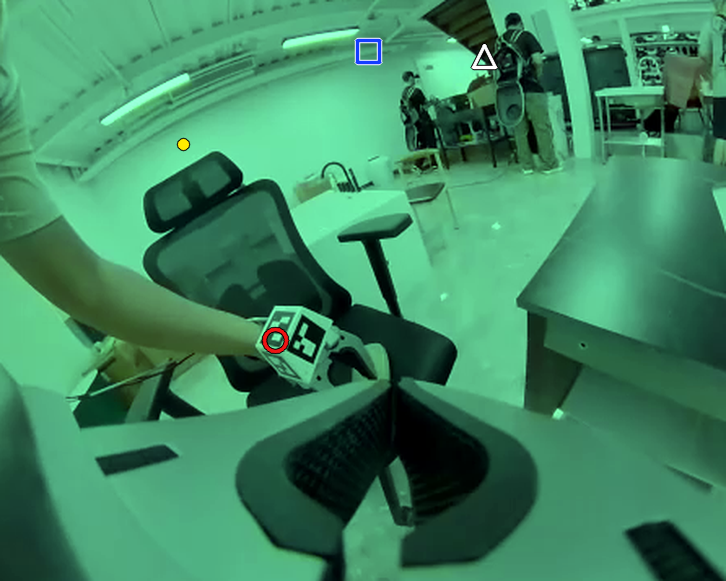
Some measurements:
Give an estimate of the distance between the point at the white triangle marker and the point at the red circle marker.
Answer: 5.94 metres
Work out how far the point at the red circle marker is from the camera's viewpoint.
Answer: 0.31 metres
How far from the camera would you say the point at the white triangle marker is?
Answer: 3.18 metres
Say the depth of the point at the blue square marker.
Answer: 3.33 metres
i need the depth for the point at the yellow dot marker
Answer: 3.17 metres
